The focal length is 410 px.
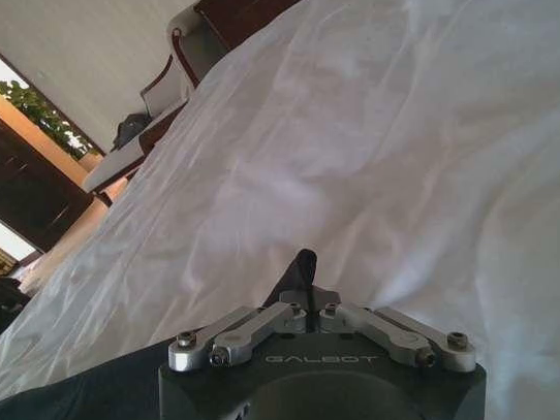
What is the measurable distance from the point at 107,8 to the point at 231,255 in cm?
380.3

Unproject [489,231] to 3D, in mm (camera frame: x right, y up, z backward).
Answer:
(118, -12, -225)

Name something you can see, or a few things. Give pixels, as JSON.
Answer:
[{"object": "garment", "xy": [87, 404]}]

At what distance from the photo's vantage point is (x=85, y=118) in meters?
4.215

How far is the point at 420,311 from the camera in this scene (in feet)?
0.721

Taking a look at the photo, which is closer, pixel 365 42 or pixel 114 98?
pixel 365 42

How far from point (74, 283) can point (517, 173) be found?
60.1 cm

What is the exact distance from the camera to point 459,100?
331 millimetres

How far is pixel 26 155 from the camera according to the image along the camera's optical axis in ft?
15.044

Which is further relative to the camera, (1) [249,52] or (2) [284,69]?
(1) [249,52]

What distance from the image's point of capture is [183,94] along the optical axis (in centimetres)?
321.1

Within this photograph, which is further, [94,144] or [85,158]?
[85,158]

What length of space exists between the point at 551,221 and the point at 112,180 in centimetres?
383.3

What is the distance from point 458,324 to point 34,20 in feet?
14.761

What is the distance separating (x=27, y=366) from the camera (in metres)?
0.498

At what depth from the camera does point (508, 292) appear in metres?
0.193

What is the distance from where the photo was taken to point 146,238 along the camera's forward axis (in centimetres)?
54.9

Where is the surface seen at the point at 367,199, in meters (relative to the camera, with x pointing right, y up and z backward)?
(0.071, 0.008, -0.329)
